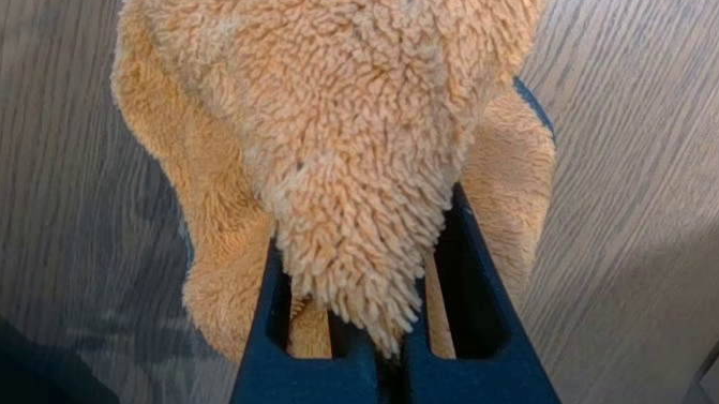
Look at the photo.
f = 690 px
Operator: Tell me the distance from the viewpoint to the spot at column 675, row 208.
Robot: 19.3 inches
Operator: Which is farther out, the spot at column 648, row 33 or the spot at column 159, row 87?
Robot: the spot at column 648, row 33
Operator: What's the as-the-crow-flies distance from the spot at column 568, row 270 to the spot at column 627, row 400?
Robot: 5.4 inches
